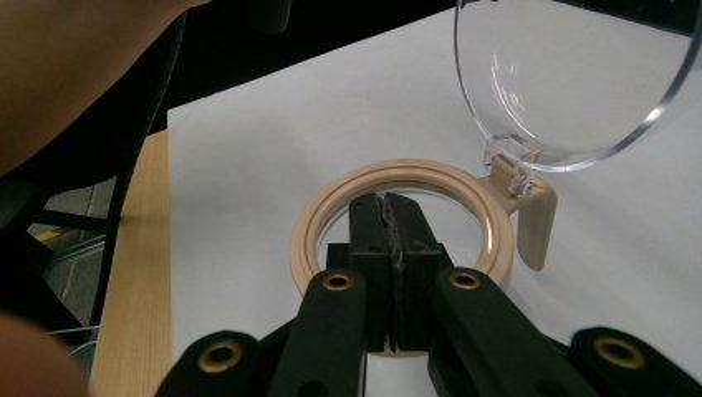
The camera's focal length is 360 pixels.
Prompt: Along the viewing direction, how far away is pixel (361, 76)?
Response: Approximately 0.408 m

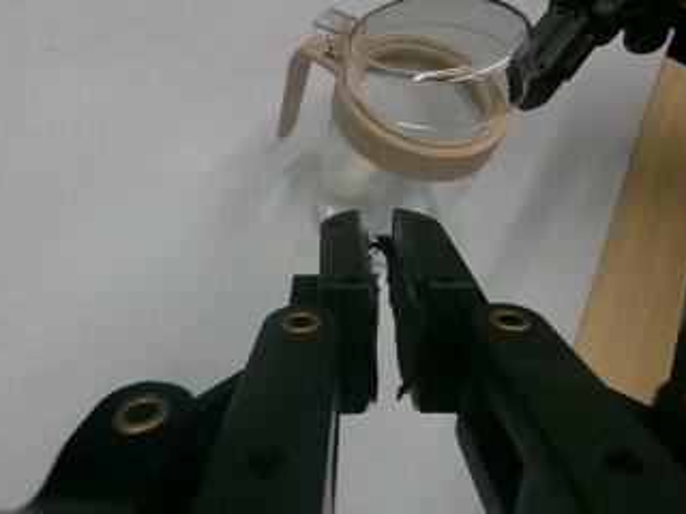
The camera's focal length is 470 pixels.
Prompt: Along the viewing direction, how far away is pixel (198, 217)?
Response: Approximately 0.262 m

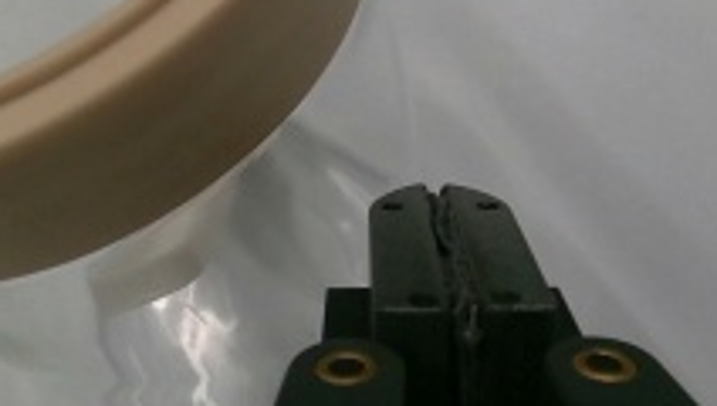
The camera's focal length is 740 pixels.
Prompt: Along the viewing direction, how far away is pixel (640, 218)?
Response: Approximately 0.143 m

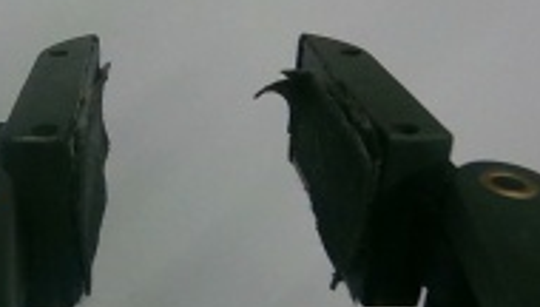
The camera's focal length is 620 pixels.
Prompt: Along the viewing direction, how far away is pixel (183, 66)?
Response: Approximately 0.188 m

